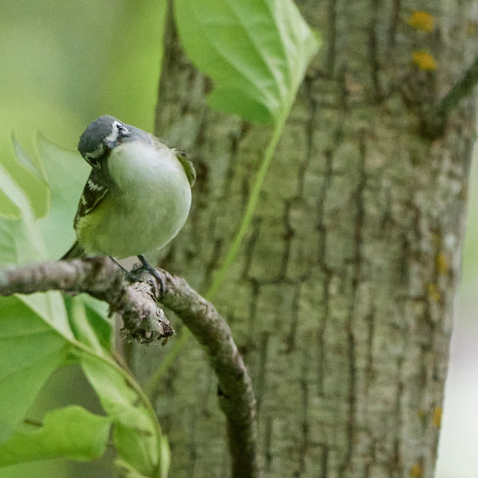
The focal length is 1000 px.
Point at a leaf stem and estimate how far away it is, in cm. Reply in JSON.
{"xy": [250, 208], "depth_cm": 52.2}
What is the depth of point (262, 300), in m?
0.586
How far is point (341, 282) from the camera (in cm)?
58.2
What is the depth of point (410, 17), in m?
0.606
